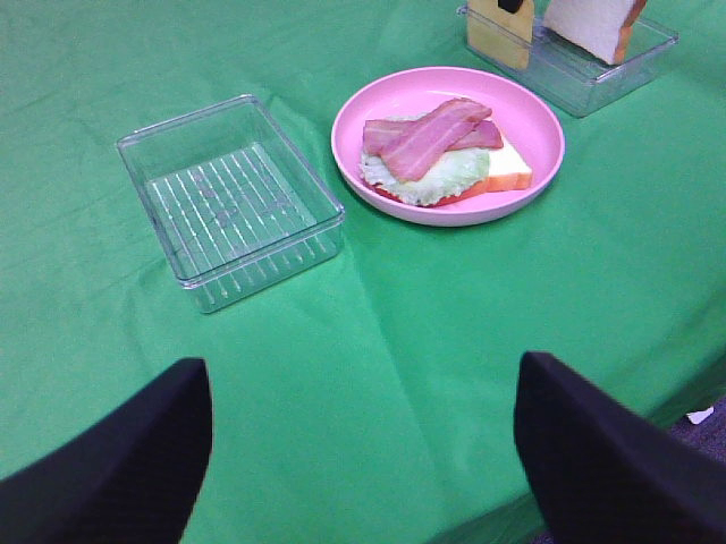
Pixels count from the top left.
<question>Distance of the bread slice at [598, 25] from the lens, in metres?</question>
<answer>0.613</answer>
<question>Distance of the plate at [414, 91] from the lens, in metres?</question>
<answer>0.579</answer>
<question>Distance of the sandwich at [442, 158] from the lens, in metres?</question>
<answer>0.497</answer>
